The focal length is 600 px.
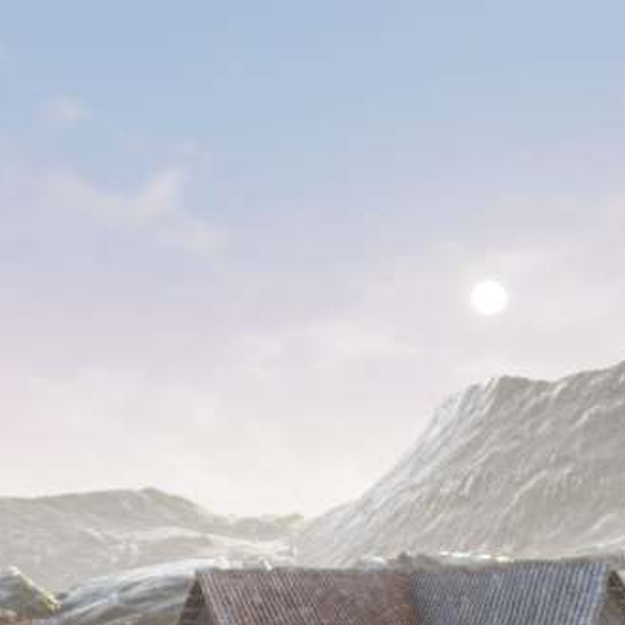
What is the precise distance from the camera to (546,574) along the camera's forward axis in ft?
53.9

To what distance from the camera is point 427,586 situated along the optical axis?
19365 millimetres

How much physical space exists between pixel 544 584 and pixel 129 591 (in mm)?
23842

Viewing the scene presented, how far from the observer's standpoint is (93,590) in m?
34.2

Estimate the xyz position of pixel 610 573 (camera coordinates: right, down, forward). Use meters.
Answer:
(7.45, 6.73, 15.57)

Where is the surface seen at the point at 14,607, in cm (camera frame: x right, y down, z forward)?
(-1591, 1582, 3031)

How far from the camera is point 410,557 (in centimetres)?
3674

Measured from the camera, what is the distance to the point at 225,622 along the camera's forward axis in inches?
602

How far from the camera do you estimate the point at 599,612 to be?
599 inches

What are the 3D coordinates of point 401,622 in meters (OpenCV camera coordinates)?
(2.61, 9.59, 18.25)

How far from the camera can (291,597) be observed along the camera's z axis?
17.2 meters

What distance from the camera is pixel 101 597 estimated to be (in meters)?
32.9

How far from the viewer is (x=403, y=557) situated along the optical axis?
3683 cm
